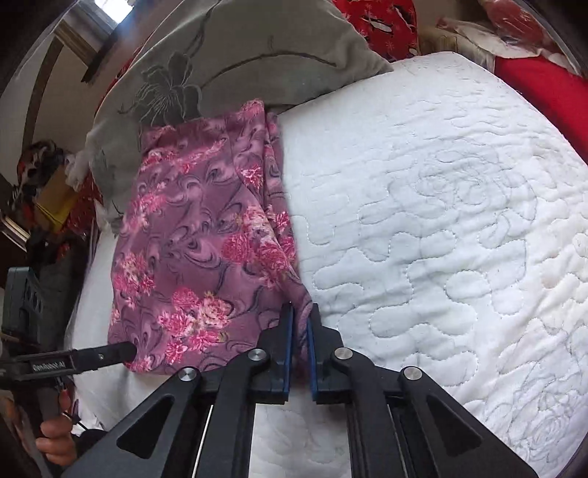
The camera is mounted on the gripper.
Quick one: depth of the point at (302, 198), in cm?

Its depth is about 14.6 cm.

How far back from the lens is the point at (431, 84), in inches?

I'd say 5.6 in.

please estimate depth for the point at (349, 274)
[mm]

About 106 mm.

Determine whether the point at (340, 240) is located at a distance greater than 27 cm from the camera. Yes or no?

no

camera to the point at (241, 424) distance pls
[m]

About 0.045 m.

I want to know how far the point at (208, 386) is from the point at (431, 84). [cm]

The distance is about 27.1 cm.

